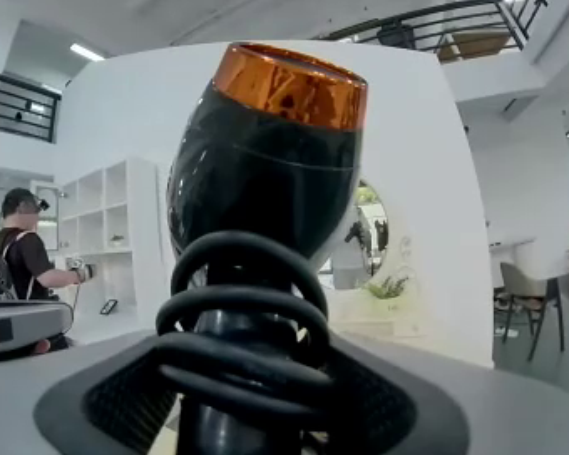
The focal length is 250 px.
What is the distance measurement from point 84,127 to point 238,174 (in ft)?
10.88

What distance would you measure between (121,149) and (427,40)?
3.86m

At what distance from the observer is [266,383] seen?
0.07m

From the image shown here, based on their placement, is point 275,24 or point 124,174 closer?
point 124,174

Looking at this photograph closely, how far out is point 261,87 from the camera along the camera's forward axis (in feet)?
0.24

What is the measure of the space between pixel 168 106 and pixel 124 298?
61.16 inches

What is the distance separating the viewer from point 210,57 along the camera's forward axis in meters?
1.55

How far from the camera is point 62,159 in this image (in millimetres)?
2402

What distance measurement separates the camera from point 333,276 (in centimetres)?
122.1

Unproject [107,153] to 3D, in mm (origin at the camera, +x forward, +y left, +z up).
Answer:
(1969, 1669, 698)

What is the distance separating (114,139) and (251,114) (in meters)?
2.56

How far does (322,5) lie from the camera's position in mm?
4146

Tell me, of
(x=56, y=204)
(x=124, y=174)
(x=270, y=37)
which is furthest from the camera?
(x=270, y=37)

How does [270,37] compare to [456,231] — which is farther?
[270,37]

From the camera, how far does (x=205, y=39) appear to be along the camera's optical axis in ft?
14.86

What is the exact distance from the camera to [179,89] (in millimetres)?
1646

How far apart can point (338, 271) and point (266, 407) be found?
3.887ft

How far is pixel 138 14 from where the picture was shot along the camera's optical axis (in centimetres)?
348.5

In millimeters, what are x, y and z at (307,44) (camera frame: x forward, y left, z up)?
(1286, -167, 1078)

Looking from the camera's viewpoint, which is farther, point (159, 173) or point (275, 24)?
point (275, 24)

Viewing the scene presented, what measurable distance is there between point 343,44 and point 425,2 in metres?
4.55

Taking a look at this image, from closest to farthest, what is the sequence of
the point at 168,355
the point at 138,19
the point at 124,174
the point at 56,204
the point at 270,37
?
the point at 168,355 → the point at 124,174 → the point at 56,204 → the point at 138,19 → the point at 270,37

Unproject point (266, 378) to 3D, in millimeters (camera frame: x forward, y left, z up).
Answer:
(74, 4, -48)
